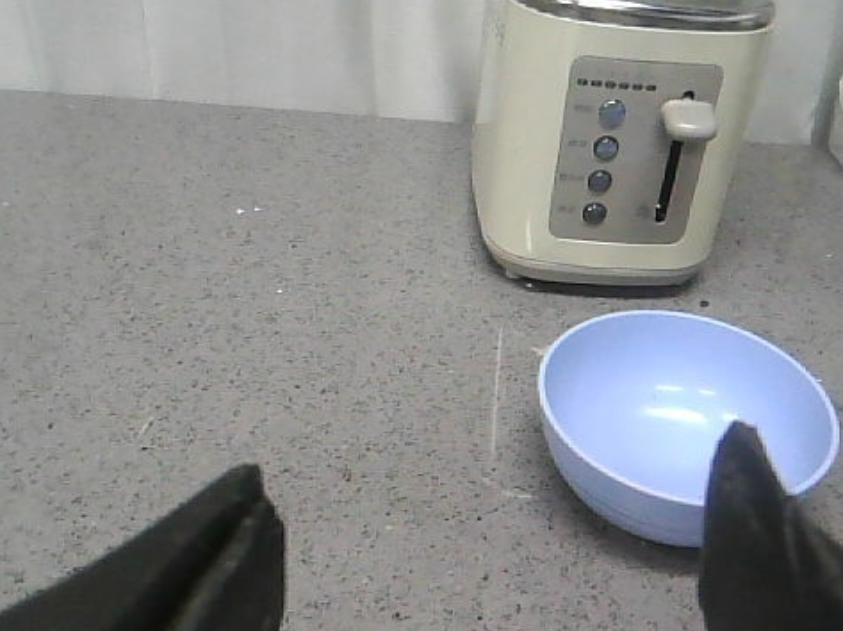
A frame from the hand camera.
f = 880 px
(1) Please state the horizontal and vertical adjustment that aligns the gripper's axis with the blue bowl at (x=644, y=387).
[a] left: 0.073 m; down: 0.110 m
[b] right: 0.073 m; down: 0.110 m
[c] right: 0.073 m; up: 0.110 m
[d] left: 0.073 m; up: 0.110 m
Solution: b
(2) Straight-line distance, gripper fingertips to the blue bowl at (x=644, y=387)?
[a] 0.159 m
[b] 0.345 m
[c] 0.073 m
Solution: b
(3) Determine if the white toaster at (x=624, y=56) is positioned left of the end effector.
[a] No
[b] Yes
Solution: a
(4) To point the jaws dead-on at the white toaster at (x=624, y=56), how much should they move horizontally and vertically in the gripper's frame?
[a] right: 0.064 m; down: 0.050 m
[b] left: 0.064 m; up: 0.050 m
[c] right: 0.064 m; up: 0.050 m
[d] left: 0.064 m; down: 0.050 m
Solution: c
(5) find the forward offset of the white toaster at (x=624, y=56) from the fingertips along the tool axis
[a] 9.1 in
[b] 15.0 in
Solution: b
